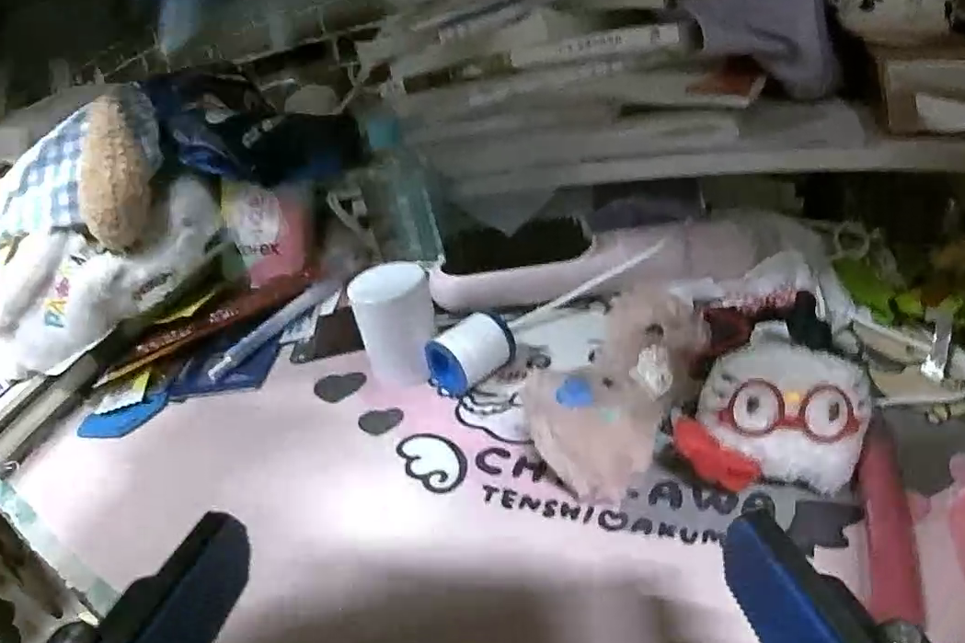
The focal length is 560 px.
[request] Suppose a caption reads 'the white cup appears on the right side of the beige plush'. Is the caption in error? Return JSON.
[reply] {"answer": "yes"}
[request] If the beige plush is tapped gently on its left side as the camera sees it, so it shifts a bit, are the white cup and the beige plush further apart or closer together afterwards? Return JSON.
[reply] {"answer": "further apart"}
